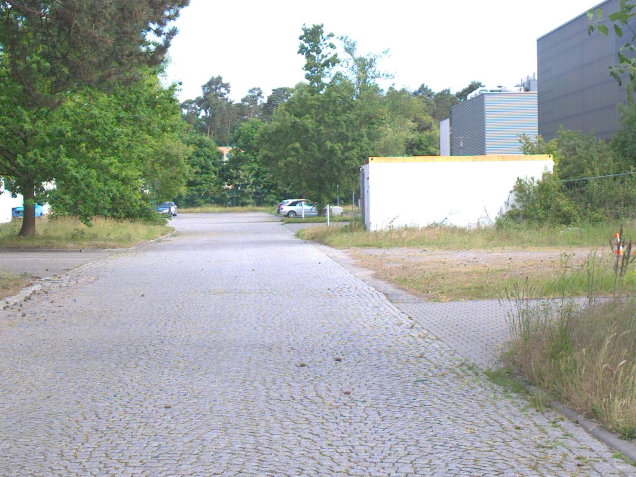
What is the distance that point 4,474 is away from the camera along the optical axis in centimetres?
843

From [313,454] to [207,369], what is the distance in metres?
4.58

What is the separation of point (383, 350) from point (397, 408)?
3946 mm

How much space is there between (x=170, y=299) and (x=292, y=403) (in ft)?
39.0

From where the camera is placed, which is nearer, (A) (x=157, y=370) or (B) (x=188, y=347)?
(A) (x=157, y=370)

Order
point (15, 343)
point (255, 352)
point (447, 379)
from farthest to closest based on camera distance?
point (15, 343)
point (255, 352)
point (447, 379)

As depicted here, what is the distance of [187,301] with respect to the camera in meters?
22.6

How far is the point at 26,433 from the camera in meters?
9.79

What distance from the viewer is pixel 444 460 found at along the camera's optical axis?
8.93 meters

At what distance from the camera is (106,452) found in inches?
358

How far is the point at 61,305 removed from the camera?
22715 mm

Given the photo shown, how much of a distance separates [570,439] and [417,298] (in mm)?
12477

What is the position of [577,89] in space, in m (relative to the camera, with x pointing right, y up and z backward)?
(13.75, 7.83, -78.27)

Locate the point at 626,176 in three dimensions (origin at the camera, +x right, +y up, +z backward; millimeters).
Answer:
(10128, 2019, -48512)

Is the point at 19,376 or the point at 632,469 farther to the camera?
the point at 19,376

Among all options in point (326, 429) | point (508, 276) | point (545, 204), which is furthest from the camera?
point (545, 204)

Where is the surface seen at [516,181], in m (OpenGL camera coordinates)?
(6.53, 1.88, -48.64)

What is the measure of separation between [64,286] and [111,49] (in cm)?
461

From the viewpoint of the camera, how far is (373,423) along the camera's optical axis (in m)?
10.4

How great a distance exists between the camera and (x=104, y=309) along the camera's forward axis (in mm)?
21128

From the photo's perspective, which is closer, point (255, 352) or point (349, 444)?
point (349, 444)

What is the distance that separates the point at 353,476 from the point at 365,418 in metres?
2.33

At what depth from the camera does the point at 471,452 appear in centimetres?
927
